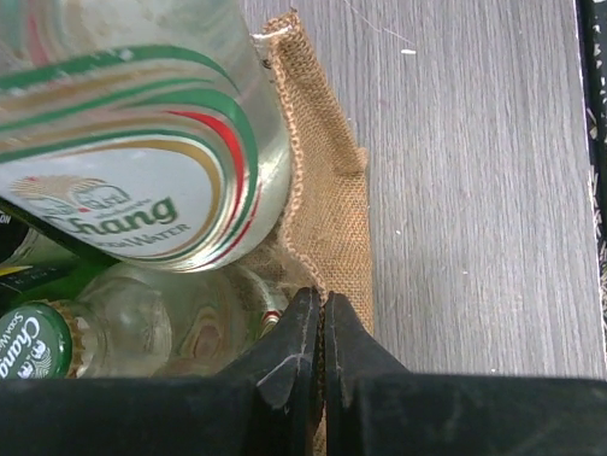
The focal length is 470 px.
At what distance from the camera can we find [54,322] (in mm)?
127

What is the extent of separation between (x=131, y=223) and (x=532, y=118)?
0.795 feet

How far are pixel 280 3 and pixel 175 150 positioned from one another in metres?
0.26

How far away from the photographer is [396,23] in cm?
29.4

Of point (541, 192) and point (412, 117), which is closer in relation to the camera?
point (541, 192)

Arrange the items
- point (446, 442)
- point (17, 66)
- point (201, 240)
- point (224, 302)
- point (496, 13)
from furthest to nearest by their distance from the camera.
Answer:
point (496, 13) → point (224, 302) → point (201, 240) → point (17, 66) → point (446, 442)

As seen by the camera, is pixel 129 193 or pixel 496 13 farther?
pixel 496 13

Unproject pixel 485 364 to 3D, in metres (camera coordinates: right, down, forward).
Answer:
(0.101, 0.075, 0.253)

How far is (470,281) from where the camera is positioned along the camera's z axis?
26.1cm

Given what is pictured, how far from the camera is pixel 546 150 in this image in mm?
260

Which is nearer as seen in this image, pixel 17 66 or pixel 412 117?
pixel 17 66

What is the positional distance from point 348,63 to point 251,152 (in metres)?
0.21

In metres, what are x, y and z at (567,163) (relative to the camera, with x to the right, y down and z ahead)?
(0.147, -0.036, 0.256)

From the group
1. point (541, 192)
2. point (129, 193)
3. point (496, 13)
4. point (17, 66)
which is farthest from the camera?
point (496, 13)

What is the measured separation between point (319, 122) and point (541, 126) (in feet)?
0.51

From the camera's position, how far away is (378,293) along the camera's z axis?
0.896 feet

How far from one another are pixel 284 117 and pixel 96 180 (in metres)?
0.07

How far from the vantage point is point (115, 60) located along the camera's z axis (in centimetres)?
7.3

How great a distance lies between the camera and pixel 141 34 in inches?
2.93

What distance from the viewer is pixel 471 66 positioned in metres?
0.28

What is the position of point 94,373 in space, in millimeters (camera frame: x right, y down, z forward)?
(-61, 42, 138)

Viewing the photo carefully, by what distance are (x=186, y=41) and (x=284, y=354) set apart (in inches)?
2.33

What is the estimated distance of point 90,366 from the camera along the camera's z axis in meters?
0.14
